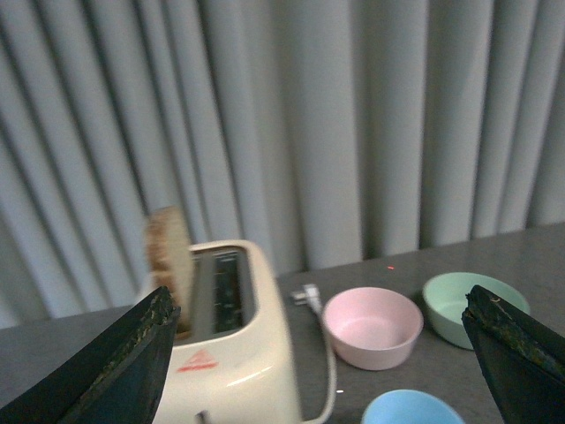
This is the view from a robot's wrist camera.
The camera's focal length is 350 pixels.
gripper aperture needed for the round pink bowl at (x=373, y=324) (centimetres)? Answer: 11.3 centimetres.
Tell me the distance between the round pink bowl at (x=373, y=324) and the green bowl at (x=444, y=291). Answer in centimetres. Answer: 11.4 centimetres.
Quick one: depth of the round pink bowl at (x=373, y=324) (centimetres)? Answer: 46.9 centimetres.
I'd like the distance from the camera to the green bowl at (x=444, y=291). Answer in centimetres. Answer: 49.1 centimetres.
